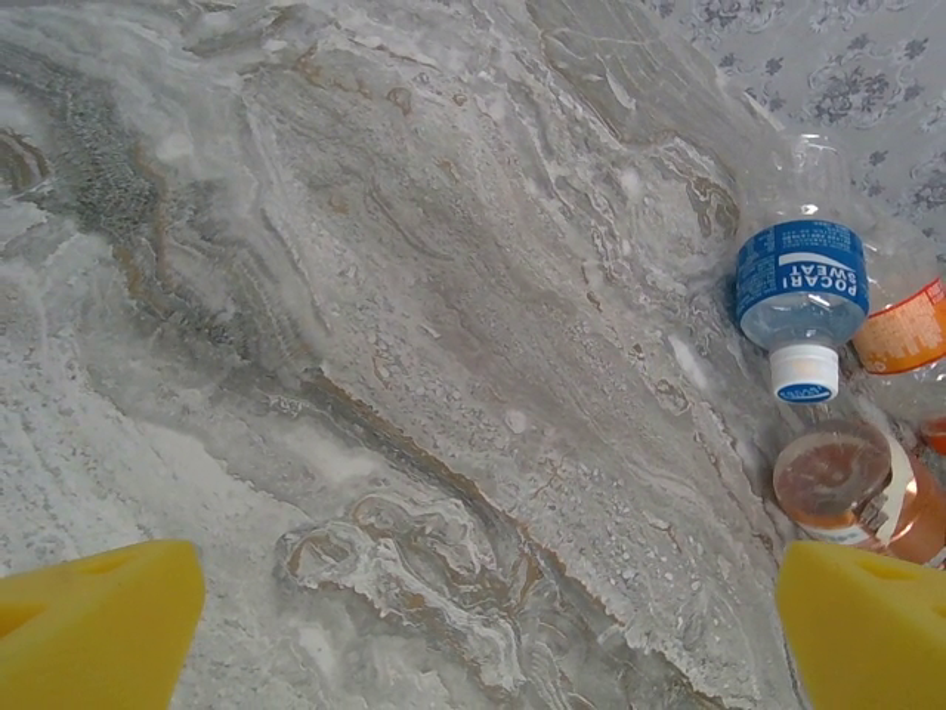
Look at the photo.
Turning the photo 90 degrees so its left edge becomes the bottom, would the blue-labelled bottle @ x=803, y=289 be above or below the gripper?
above

When the gripper slides sideways to push the orange-label bottle @ x=902, y=339, which side of the gripper leads, right or left, from the camera's view?
right

Trimming one side off the image so that the orange-label bottle @ x=902, y=339 stays in, which side goes, the left or right?
left

